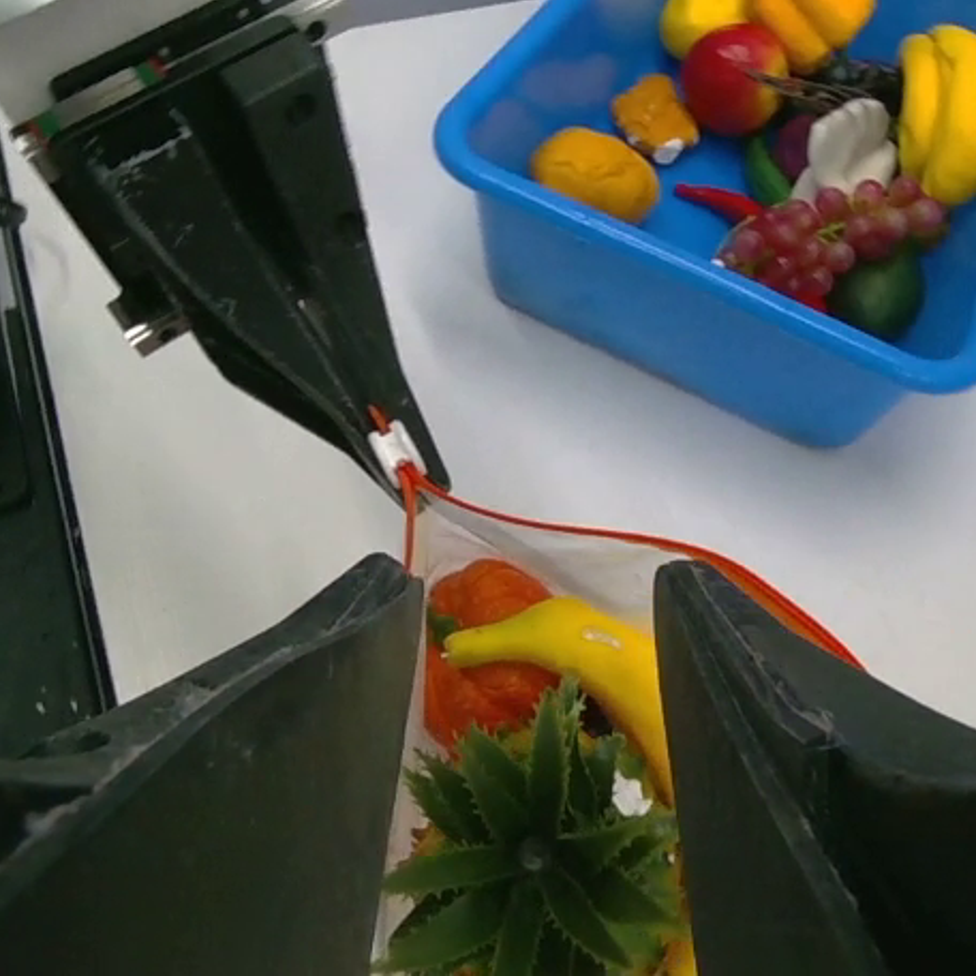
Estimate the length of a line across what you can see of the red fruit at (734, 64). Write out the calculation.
Real span ≈ 7.2 cm
Endpoints: (734, 26), (734, 135)
Span in pixels = 135 - 26 = 109 px
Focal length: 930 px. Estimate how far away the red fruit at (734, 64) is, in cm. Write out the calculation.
Depth = focal length · real span / span in pixels = 930 · 7.2 / 109 = 61.4 cm
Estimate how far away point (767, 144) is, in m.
0.649
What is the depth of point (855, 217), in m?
0.547
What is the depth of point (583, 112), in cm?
63.1
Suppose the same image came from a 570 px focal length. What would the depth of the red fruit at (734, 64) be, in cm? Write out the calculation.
Depth = focal length · real span / span in pixels = 570 · 7.2 / 109 = 37.7 cm
